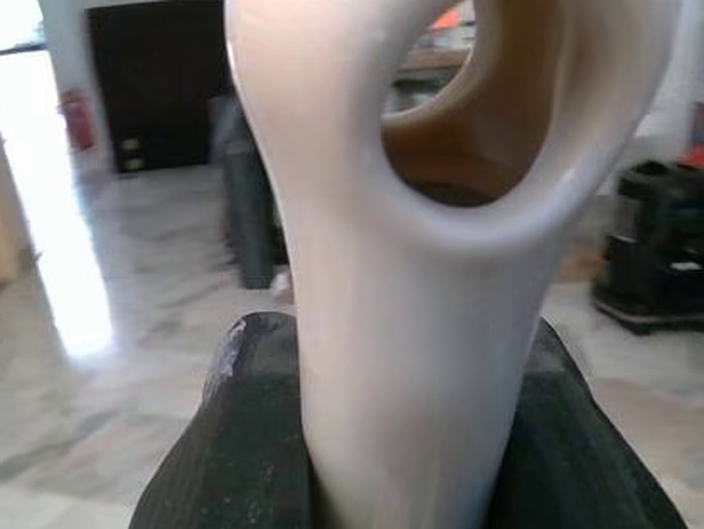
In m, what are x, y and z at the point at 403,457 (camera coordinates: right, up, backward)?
(0.005, -0.017, -0.061)

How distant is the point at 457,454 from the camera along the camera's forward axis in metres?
0.061

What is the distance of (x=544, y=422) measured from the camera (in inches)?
2.66

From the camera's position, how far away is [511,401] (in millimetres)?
62

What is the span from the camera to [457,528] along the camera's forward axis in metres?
0.066

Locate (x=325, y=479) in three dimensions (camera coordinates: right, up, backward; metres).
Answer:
(-0.003, -0.021, -0.065)

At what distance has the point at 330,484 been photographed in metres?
0.065

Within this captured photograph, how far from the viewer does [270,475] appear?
0.060 meters

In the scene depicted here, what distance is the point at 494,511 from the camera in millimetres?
67

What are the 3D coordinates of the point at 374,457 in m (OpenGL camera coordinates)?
(0.002, -0.017, -0.061)

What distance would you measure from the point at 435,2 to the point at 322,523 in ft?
0.162

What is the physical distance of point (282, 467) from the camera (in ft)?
0.201

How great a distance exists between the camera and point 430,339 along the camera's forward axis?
0.182 feet
